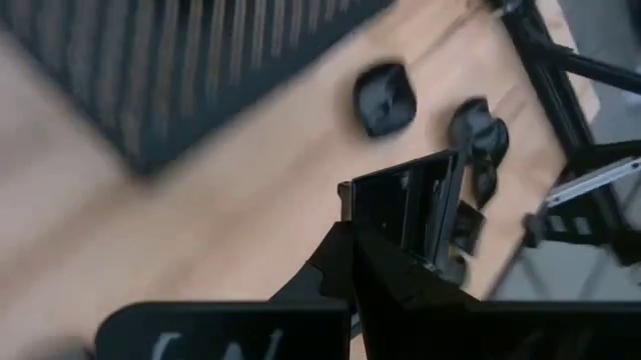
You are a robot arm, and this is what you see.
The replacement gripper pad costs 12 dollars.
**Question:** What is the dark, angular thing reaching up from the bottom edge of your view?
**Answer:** Your gripper

**Question:** camera to the surface at column 34, row 16 distance pls
(in centimetres)
**Answer:** From the lens, the surface at column 34, row 16 is about 13.5 cm away.

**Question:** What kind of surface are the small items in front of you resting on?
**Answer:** They are resting on a light brown surface that looks like wood.

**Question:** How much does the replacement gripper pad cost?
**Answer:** The replacement gripper pad costs 12 dollars.

**Question:** Need the closer of the surface at column 606, row 186 and the spot located at column 406, row 215 to the camera.
**Answer:** Depth-wise, of the surface at column 606, row 186 and the spot located at column 406, row 215, the nearer is the spot located at column 406, row 215.

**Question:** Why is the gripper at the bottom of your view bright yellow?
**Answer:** It isn't yellow; it's black.

**Question:** Compared to the surface at column 261, row 33, how much farther from the lens is the surface at column 495, row 202? (in centimetres)
**Answer:** The distance from the camera to the surface at column 495, row 202 exceeds that to the surface at column 261, row 33 by 31.1 cm.

